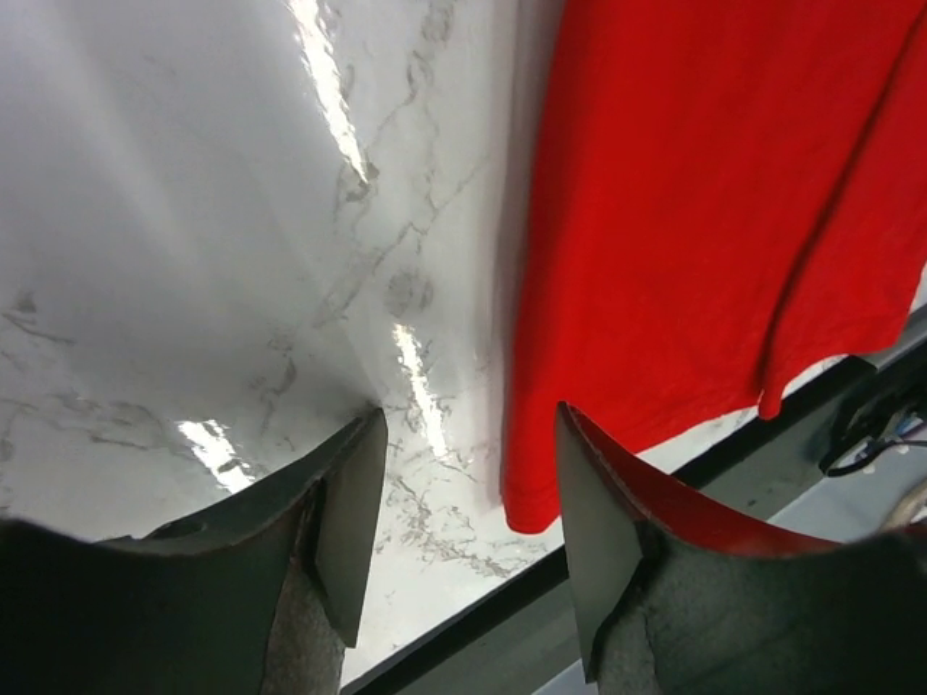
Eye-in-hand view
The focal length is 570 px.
Q1. Along the approach direction, how far must the gripper still advance to reach the red cloth at (729, 230)? Use millimetres.
A1. 63 mm.

Q2. I need to center on the red cloth at (729, 230). Shift left or right?
A2. Right.

